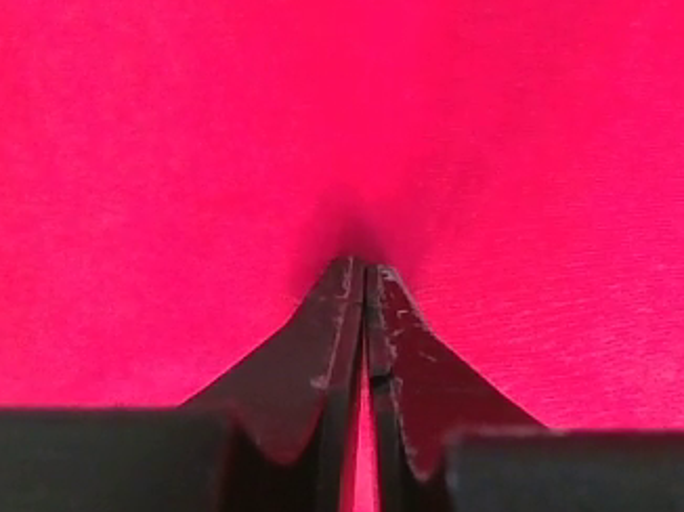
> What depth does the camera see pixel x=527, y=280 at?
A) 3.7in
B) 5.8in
B
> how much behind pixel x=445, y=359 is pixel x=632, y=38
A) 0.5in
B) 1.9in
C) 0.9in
C
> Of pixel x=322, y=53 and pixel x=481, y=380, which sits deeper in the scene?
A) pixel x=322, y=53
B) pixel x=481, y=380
A
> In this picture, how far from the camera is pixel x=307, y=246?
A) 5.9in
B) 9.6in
A
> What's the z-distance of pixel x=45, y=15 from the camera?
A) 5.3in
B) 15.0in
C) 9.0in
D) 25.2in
A
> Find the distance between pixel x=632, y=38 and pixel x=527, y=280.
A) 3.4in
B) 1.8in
B
